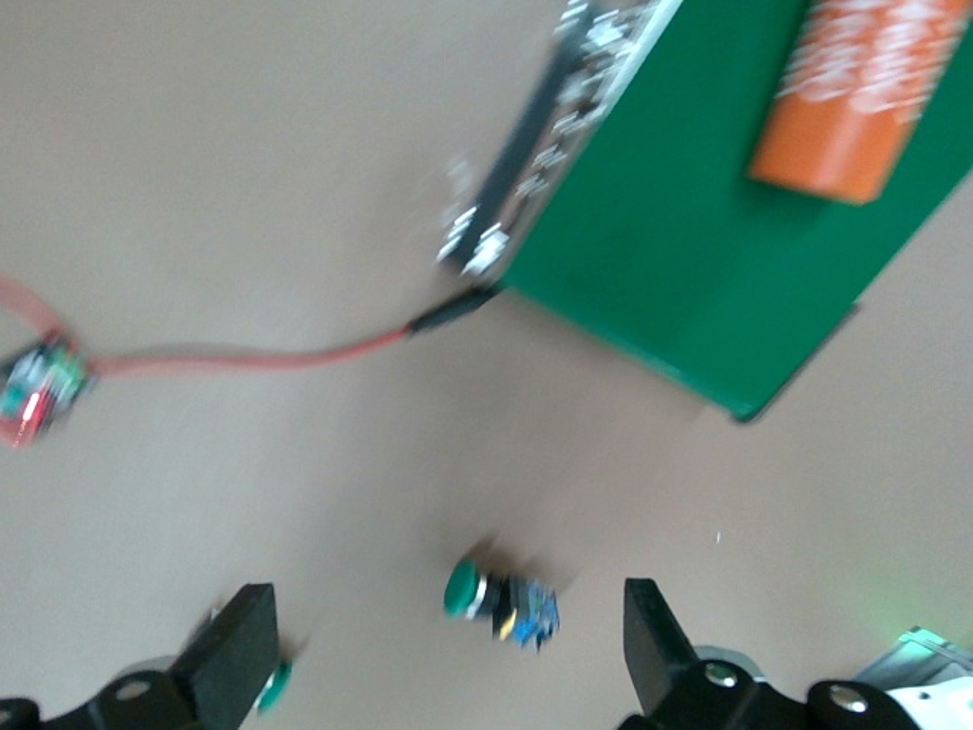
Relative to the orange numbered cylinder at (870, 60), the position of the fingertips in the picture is lower.
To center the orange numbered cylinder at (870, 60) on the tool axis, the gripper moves 14.5 centimeters to the right and 16.8 centimeters up.
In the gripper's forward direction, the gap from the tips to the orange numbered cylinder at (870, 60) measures 5.8 centimeters.
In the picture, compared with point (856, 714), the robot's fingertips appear higher.
